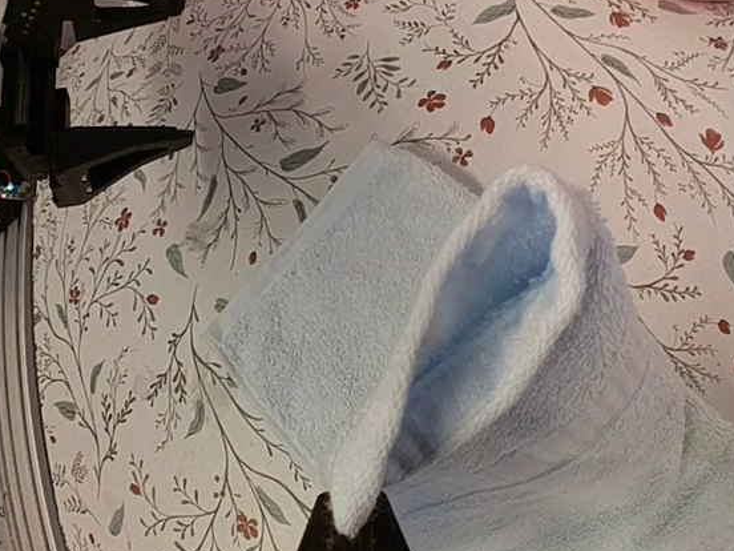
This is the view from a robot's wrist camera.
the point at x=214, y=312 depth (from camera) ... 27.1 cm.
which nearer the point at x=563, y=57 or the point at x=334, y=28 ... The point at x=563, y=57.
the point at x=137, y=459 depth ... 25.9 cm.
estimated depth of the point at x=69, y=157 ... 17.6 cm.
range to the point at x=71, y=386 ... 29.5 cm.
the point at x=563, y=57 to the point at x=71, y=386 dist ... 42.4 cm.
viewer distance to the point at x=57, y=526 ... 26.5 cm.
